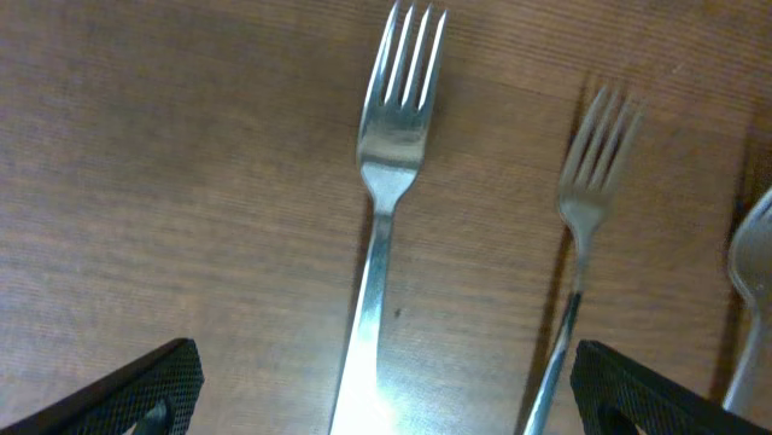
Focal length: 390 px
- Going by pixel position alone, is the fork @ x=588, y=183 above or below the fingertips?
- The fork @ x=588, y=183 appears above the fingertips in the frame.
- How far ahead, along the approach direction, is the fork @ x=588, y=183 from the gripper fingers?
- 84 mm along the approach axis.
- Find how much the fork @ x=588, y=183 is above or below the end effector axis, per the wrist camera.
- You need 15 mm up.
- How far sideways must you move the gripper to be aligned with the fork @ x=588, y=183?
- Probably 86 mm right.
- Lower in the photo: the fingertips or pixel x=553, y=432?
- In the photo, pixel x=553, y=432 appears lower than the fingertips.
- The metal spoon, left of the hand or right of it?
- Right, I think.
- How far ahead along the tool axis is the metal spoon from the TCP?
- 82 mm.
